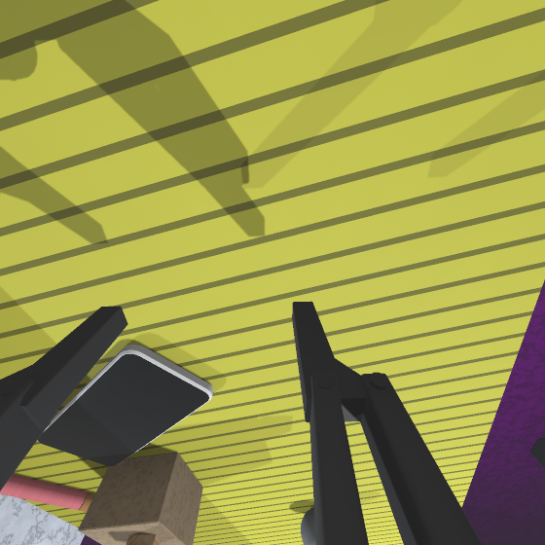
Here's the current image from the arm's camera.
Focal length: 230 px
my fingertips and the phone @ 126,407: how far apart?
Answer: 15 cm
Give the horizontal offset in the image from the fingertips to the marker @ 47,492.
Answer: 21 cm left
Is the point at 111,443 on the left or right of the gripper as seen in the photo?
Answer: left
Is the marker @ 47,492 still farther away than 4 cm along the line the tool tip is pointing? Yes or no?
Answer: no
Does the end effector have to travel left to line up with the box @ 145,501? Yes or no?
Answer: yes
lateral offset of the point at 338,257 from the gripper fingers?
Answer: 7 cm right
